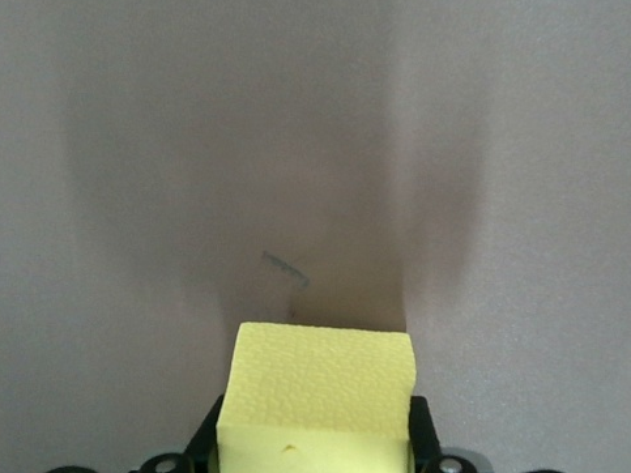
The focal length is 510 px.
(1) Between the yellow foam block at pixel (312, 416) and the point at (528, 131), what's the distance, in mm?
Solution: Around 113 mm.
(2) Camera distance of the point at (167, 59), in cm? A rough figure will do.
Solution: Around 18 cm.
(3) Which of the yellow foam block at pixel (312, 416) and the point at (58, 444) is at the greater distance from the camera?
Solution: Probably the point at (58, 444).
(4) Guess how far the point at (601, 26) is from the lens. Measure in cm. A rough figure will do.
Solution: Roughly 15 cm from the viewpoint.
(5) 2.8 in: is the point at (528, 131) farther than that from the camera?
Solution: yes
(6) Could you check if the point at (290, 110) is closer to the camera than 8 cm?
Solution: no
